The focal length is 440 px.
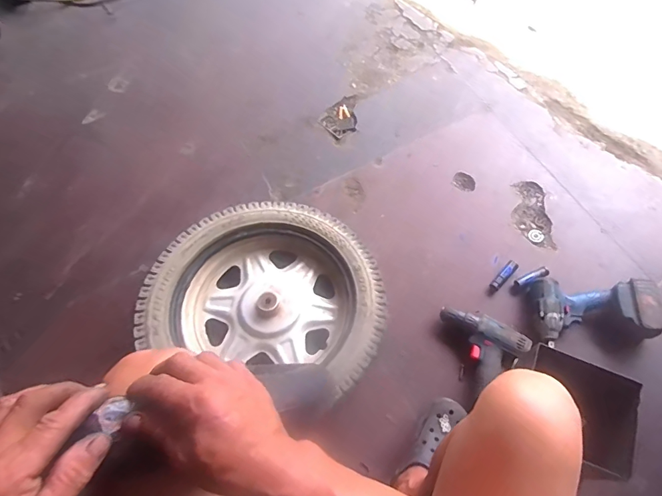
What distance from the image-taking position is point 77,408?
0.362m

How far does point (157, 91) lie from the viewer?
1240 mm

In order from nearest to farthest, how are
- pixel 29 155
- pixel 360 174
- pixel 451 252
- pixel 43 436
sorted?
pixel 43 436, pixel 451 252, pixel 360 174, pixel 29 155

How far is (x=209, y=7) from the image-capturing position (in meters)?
1.410

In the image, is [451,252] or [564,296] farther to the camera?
[451,252]

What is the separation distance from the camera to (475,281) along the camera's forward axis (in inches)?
36.76

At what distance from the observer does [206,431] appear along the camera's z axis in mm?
336

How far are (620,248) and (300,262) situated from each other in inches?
28.07

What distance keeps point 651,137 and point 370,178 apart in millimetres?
887

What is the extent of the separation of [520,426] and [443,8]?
1.426 m

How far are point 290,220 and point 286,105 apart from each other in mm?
426

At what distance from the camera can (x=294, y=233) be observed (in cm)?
93.0

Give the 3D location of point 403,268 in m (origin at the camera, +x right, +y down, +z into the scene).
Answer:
(0.160, 0.043, 0.948)

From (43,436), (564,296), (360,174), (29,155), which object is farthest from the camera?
(29,155)

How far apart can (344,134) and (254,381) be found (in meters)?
0.856

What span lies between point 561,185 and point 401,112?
45.3 cm

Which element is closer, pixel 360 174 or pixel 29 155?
pixel 360 174

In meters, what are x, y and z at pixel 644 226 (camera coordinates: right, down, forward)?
(0.755, -0.052, 0.968)

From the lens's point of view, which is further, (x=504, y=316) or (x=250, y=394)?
(x=504, y=316)

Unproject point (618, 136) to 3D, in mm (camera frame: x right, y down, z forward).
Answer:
(774, -301, 1091)

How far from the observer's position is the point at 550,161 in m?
1.054

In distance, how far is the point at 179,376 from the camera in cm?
37.1

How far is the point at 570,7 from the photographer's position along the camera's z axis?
4.598 ft
